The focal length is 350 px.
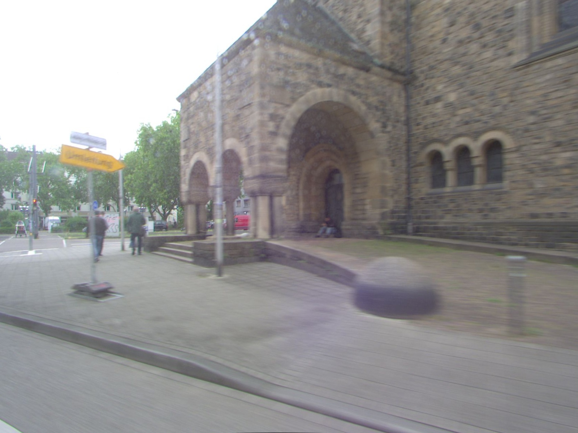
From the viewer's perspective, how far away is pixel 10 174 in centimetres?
7475

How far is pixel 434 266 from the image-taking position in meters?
8.41

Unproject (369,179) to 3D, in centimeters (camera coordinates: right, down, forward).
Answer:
(317, -142, 1419)

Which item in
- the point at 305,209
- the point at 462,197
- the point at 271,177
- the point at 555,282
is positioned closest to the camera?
the point at 555,282

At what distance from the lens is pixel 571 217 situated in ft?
34.1

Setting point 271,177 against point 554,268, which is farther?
point 271,177

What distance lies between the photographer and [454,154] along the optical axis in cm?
1340

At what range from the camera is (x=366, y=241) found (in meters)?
13.0

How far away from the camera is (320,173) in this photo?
17.4m

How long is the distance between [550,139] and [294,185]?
10529 mm

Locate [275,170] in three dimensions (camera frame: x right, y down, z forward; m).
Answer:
(-0.41, -1.35, 10.88)

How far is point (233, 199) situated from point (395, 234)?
644 cm

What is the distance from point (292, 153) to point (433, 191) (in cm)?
705

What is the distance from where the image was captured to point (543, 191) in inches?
432

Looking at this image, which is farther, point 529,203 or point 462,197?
point 462,197

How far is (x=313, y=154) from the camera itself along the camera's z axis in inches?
673

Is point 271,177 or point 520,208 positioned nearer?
point 271,177

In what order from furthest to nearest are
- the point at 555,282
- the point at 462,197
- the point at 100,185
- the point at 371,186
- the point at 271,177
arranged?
the point at 100,185, the point at 371,186, the point at 462,197, the point at 271,177, the point at 555,282

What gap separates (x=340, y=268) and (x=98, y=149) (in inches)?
208

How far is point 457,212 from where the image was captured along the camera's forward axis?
13093 millimetres

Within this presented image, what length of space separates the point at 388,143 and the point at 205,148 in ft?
23.5

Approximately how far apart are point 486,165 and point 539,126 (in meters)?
1.97

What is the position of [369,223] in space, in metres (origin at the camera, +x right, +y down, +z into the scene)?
(3.14, 0.27, 14.09)
